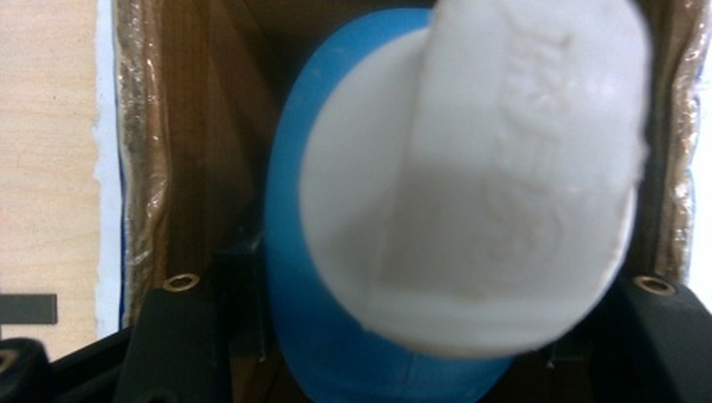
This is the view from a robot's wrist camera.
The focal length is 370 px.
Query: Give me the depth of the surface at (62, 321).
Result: The camera is 25.5 cm from the surface at (62, 321).
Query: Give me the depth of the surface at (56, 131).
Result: The camera is 24.7 cm from the surface at (56, 131).
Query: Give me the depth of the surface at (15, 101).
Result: The camera is 24.8 cm from the surface at (15, 101).
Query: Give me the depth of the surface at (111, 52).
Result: The camera is 23.8 cm from the surface at (111, 52).
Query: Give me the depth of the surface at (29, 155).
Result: The camera is 25.0 cm from the surface at (29, 155).
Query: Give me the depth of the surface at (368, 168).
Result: The camera is 6.2 cm from the surface at (368, 168).
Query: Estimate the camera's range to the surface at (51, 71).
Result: I'd estimate 24.5 cm.
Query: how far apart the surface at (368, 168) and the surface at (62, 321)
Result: Approximately 29.8 cm.
